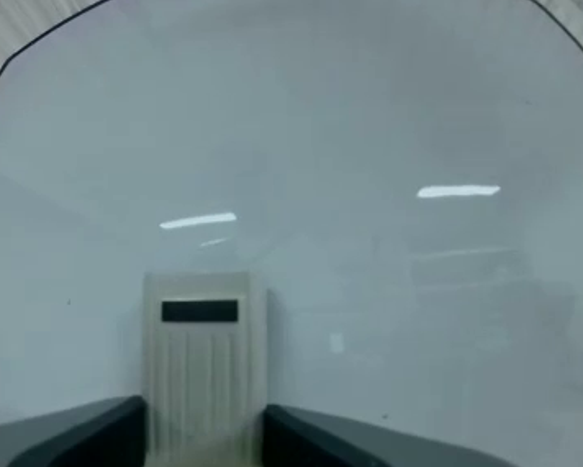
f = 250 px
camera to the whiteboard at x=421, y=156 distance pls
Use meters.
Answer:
0.170 m
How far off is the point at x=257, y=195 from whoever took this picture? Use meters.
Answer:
0.151 m
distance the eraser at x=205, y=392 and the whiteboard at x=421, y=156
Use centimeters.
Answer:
18.7 cm
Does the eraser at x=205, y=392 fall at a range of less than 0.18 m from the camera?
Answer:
yes
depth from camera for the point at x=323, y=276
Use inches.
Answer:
5.4 in
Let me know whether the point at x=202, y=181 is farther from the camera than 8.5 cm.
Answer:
yes
